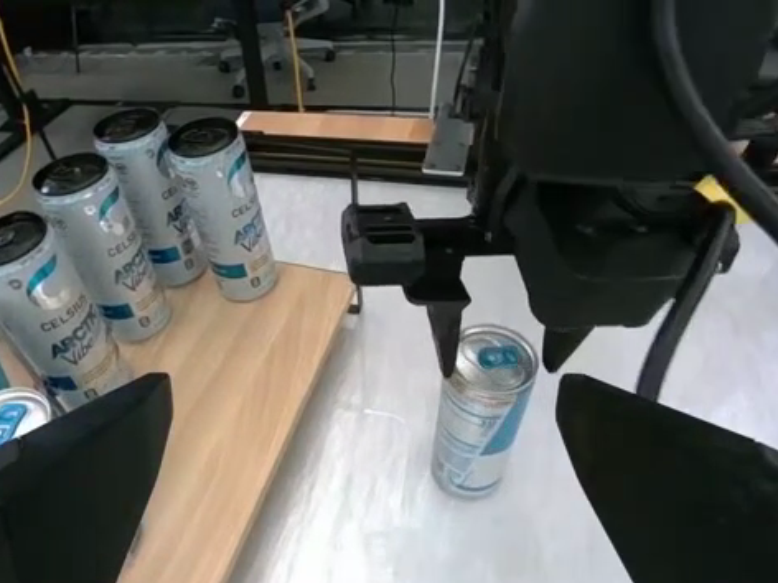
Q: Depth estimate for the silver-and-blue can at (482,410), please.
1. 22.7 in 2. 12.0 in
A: 2
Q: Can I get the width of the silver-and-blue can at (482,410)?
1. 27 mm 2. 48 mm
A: 2
